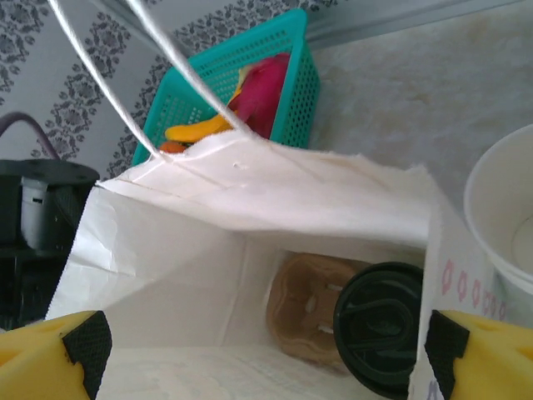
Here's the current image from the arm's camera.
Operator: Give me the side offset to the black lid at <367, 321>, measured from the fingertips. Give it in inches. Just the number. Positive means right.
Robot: 2.8
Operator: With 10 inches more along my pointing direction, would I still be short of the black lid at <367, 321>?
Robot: No.
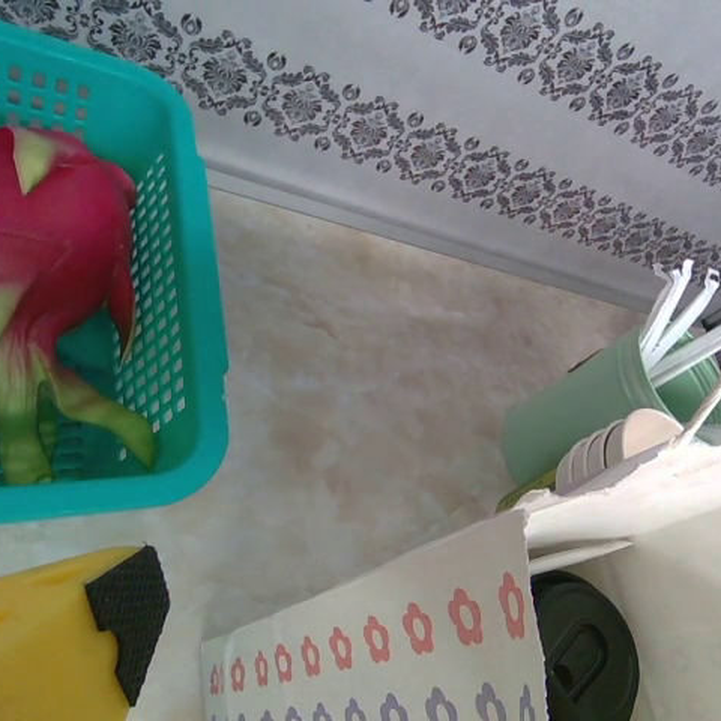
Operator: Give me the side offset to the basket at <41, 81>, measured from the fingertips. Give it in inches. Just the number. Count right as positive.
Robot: -9.0
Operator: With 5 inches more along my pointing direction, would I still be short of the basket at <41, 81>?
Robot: Yes.
